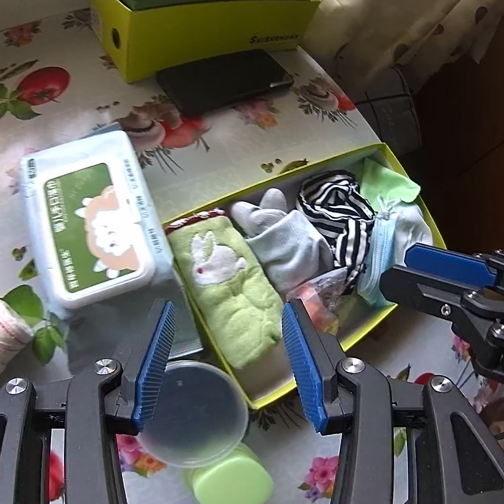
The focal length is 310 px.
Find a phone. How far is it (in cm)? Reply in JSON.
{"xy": [225, 81], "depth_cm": 33.0}
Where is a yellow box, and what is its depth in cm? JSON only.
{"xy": [208, 19], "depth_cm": 27.9}
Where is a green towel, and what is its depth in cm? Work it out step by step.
Location: (228, 289)
Edges: (195, 222), (263, 355)
Apparent size = sqrt((263 - 195)^2 + (355 - 222)^2) = 149 px
Actual size: about 10.3 cm
Depth = focal length * actual size / apparent size = 310 * 10.3 / 149 = 21.4 cm
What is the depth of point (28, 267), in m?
0.216
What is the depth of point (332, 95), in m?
0.385
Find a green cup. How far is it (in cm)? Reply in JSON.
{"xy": [235, 489], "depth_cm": 14.2}
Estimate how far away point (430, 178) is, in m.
0.864
